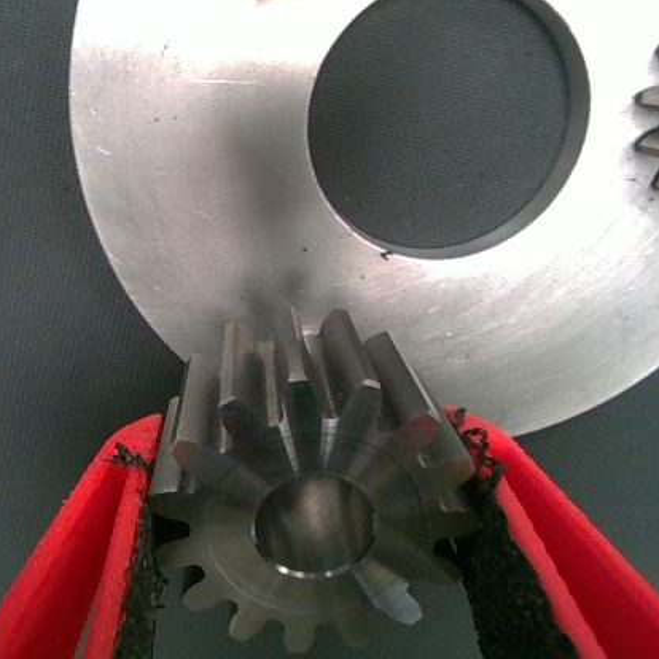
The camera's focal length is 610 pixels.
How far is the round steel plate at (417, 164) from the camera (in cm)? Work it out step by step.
Real size ~ 10.6 cm
Endpoints: (78, 164), (655, 164)
Size in pixels = 655 - 78 = 577 px
Distance from the camera = focal length * real size / size in pixels = 610 * 10.6 / 577 = 11.2 cm
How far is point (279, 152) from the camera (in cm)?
11.3
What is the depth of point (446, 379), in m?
0.126
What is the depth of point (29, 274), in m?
0.129
